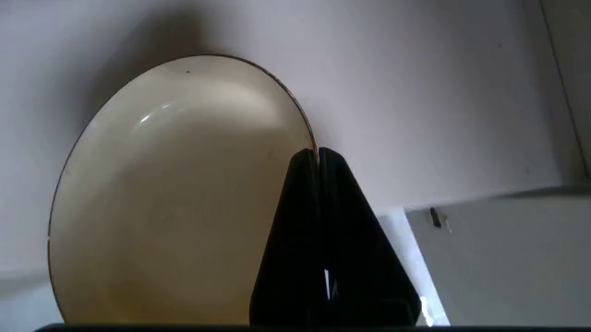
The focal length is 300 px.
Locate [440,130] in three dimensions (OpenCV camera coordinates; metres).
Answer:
(0.091, -0.022, 0.188)

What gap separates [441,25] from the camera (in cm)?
18.4

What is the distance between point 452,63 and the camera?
0.605ft

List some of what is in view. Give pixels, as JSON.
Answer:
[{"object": "small bowl", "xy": [175, 184]}]

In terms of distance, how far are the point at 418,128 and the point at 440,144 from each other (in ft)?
0.05

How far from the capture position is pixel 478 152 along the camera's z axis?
0.19 m

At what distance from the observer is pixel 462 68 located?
18.4cm

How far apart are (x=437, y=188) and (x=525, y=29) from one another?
0.11m

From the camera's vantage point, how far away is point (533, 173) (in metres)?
0.19

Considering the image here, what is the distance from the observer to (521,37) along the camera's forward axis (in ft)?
0.59

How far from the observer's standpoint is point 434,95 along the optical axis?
18.7cm

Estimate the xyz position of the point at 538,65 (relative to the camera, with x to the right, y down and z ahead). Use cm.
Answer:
(14.7, -6.1, 18.1)

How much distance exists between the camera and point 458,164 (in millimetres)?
189

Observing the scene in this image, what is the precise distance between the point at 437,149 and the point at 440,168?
0.01 m
